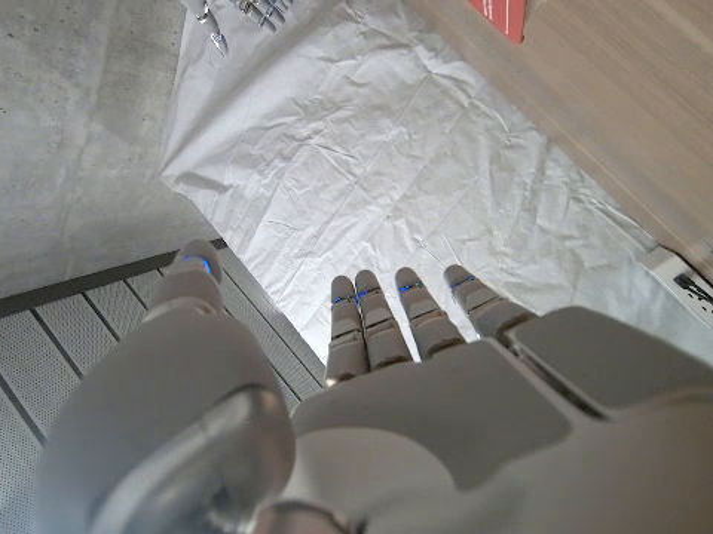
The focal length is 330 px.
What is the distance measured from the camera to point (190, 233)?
6.484 feet

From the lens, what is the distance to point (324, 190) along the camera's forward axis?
97.0 centimetres

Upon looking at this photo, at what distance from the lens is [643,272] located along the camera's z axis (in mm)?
752

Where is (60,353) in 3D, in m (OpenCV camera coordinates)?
(-1.198, 0.322, 1.194)

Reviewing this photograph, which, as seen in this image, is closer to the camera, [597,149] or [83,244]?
[597,149]

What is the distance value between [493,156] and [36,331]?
1.71 meters

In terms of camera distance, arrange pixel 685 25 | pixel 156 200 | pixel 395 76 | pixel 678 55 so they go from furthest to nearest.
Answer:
pixel 156 200
pixel 395 76
pixel 678 55
pixel 685 25

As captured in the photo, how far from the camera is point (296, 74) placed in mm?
927

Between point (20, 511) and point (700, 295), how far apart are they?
1749 millimetres

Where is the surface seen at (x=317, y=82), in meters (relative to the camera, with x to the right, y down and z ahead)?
(-0.113, -0.461, 0.913)

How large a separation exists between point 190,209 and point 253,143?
0.98 meters

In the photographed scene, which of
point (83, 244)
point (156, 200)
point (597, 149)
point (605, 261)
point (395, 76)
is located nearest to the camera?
point (597, 149)

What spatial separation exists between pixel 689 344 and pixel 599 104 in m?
0.64

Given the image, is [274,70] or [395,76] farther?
[274,70]

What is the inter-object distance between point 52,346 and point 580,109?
1742 mm

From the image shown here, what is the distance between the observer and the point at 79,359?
1228 millimetres

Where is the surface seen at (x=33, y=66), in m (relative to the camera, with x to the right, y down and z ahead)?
(-0.849, -0.486, 0.800)

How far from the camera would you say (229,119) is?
104.9 centimetres

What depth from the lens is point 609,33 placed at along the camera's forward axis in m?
0.26

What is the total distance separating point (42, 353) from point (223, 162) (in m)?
1.01

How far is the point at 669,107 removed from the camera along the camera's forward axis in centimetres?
28.2

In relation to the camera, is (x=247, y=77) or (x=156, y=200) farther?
(x=156, y=200)

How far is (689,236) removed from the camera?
528mm
